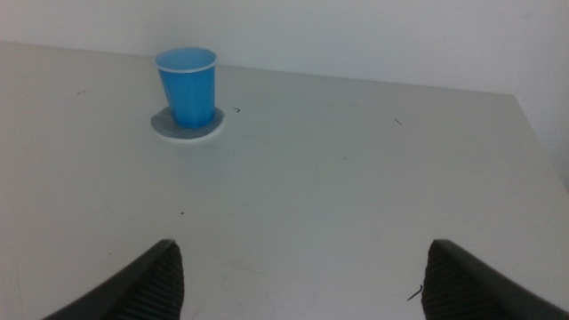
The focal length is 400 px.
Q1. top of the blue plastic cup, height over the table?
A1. Approximately 3.3 inches

